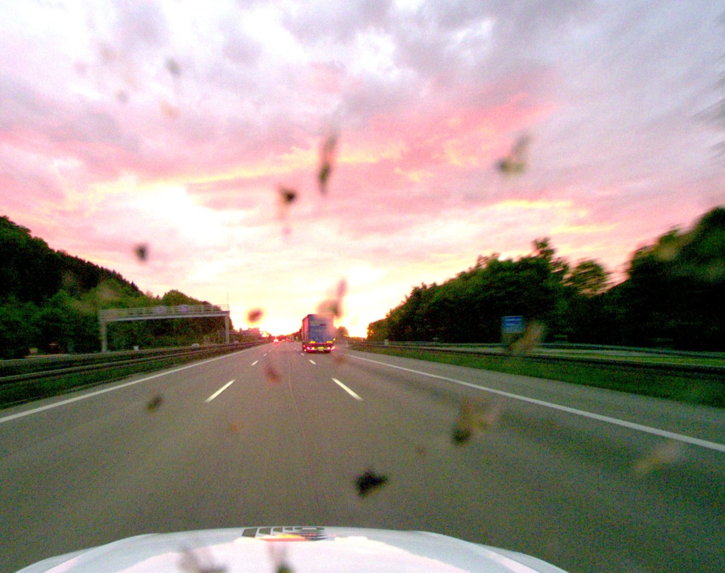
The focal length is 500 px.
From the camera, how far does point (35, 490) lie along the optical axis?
452 cm

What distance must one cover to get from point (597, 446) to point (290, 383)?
448 inches

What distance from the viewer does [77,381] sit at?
16.6 meters

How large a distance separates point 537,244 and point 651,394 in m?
59.5

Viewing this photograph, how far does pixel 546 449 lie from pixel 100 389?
13670 millimetres

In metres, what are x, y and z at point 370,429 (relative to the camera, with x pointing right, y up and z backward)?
(0.09, -2.34, -8.29)

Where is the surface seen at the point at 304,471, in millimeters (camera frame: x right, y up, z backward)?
(-681, -2096, -5604)

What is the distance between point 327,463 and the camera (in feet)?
19.6

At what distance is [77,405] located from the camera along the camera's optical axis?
36.8ft

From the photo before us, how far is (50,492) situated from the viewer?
4507 mm

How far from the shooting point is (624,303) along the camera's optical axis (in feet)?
170

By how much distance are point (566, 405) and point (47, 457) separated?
33.3ft

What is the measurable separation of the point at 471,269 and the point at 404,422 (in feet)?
230

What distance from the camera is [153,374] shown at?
22380 mm

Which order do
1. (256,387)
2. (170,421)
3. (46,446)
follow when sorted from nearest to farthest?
(46,446) → (170,421) → (256,387)

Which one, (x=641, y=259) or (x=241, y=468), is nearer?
(x=241, y=468)

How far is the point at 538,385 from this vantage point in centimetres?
1589

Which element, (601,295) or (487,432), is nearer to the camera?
(487,432)

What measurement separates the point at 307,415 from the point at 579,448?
15.6ft

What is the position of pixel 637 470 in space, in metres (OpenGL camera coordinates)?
(2.97, -2.03, -6.02)

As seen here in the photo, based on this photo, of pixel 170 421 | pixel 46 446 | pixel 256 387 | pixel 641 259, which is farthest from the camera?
pixel 641 259

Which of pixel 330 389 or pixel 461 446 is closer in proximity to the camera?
pixel 461 446

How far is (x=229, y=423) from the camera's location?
8.79m
